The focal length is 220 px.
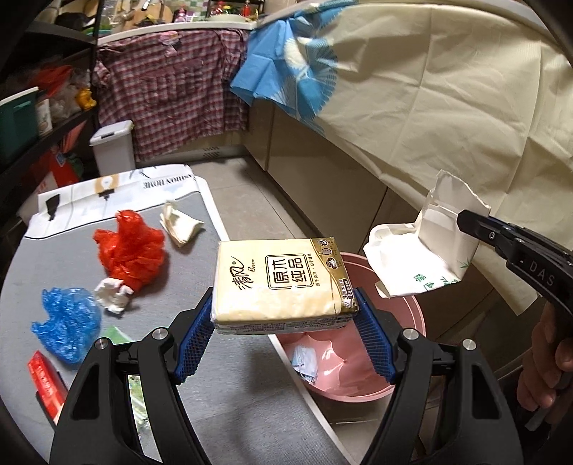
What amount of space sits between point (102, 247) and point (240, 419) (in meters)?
0.24

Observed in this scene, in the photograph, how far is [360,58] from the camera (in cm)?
31.2

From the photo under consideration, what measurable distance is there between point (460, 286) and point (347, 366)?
32.3cm

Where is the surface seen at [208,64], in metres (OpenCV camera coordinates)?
(-0.381, -0.825, 0.792)

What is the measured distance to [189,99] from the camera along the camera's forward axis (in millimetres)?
874

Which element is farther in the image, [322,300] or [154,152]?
[154,152]

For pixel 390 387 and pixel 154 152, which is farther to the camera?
pixel 154 152

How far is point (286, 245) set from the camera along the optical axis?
125mm

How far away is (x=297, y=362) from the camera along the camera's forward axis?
17.17 inches

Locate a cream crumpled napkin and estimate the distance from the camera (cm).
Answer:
(179, 224), 28.2 cm

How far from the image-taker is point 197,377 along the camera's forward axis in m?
0.16

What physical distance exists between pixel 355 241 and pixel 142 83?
3.718 feet

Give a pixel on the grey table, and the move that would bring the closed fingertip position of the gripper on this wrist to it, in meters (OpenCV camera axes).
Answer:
(222, 411), offset (-0.057, 0.125, 0.012)

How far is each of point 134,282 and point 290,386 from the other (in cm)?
20.2

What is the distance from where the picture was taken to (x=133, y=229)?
0.19 metres

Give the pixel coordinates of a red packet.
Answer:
[47,386]

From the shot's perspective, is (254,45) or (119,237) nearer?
(119,237)

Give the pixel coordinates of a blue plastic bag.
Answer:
(66, 324)

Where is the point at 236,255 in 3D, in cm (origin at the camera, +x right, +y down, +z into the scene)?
(-2.7, 1.2, 11.6)

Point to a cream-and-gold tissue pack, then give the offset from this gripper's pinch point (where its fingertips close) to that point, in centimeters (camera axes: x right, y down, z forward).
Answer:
(283, 283), offset (-0.1, -1.0, -2.5)

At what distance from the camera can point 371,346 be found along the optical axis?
3.17 inches

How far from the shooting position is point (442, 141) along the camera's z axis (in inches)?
9.52

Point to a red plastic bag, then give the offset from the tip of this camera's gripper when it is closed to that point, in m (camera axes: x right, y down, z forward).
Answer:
(131, 250), offset (-0.170, -0.015, 0.067)
